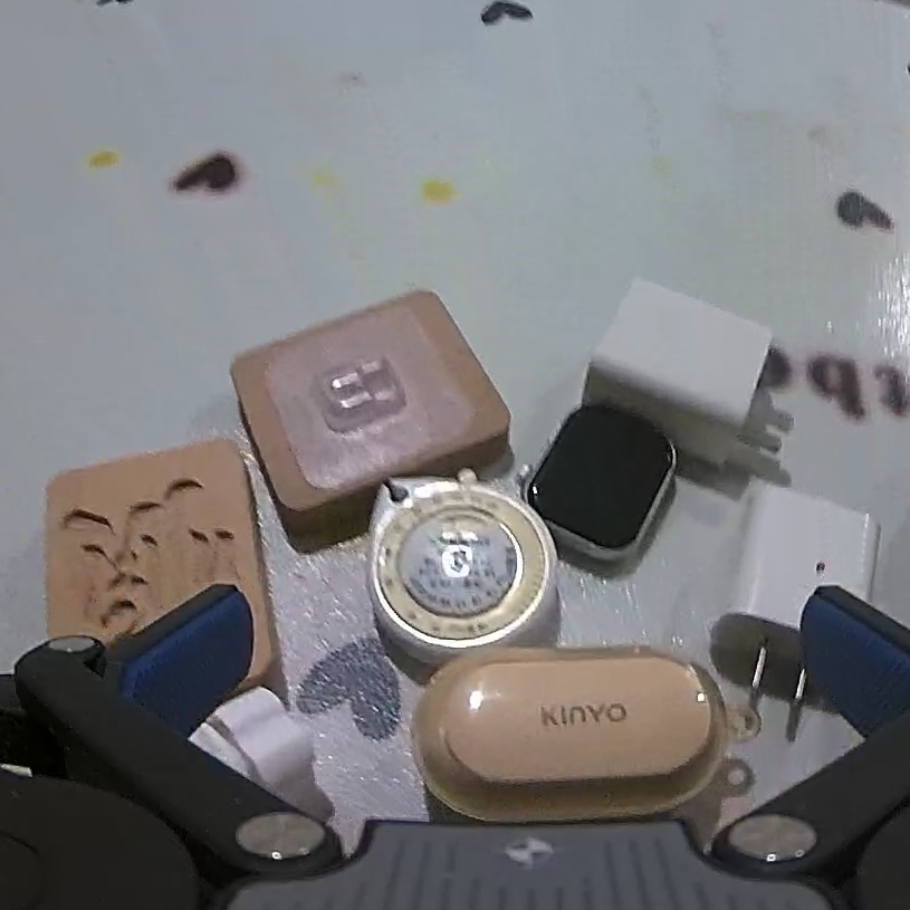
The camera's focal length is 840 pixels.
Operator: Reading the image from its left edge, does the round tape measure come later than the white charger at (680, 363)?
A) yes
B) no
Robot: B
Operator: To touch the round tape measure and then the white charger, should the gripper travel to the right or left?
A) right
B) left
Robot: A
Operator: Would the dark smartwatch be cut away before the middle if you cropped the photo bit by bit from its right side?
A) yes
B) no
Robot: A
